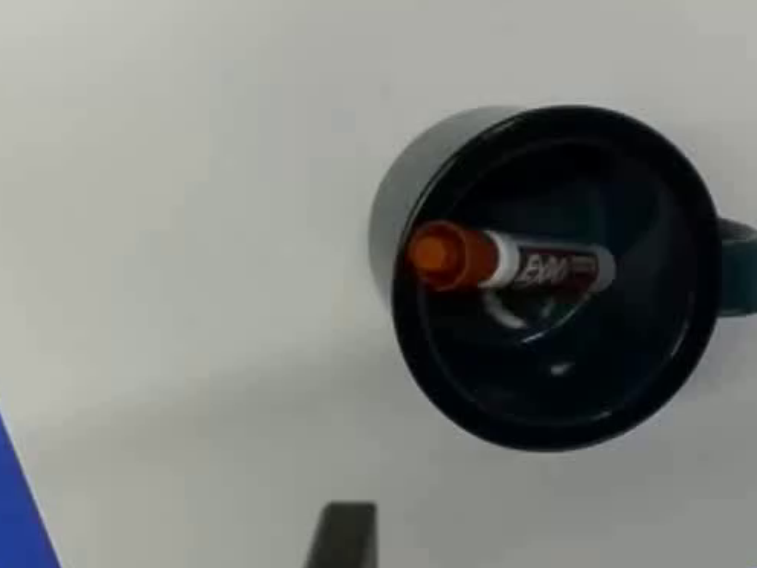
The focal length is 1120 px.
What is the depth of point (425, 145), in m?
0.366
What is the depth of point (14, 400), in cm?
39.7
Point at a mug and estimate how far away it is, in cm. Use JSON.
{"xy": [545, 365], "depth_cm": 39.5}
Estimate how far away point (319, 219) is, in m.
0.397
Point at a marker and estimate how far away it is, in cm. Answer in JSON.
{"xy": [463, 258], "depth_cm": 30.4}
